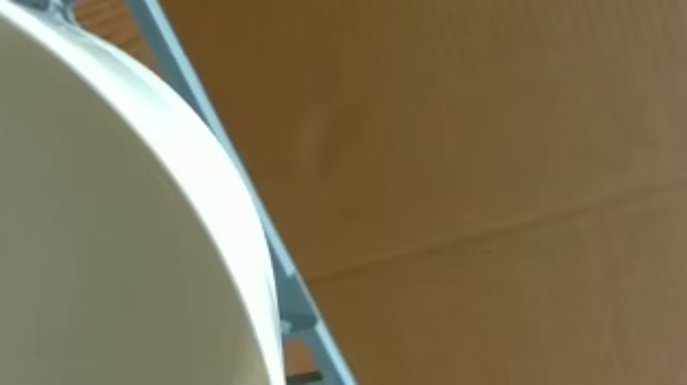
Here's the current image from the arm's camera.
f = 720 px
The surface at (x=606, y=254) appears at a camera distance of 498 mm.
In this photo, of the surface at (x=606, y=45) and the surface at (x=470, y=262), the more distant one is the surface at (x=470, y=262).
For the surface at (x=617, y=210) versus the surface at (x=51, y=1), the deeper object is the surface at (x=617, y=210).
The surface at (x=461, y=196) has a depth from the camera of 495 mm.
